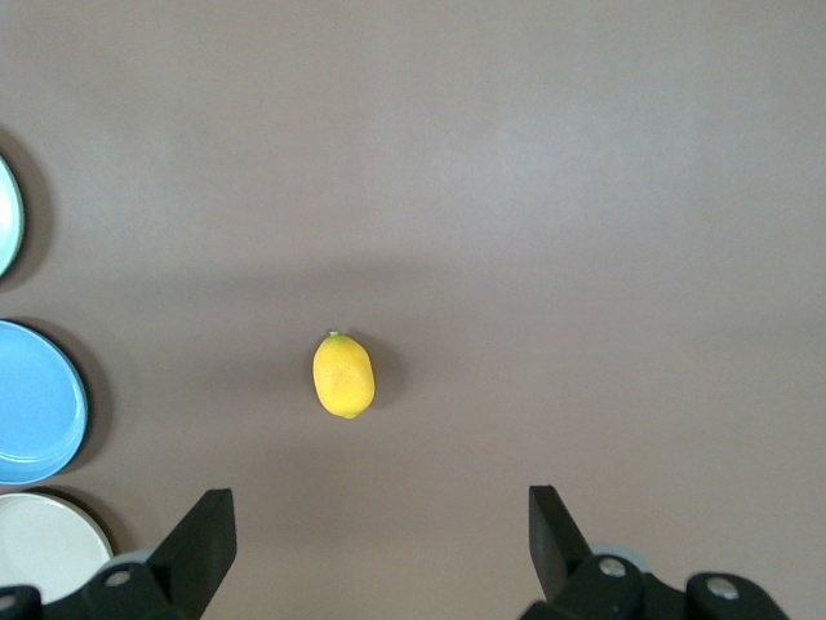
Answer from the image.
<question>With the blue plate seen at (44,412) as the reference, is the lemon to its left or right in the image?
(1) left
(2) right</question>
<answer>(2) right</answer>
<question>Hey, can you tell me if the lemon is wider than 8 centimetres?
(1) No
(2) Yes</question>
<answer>(1) No</answer>
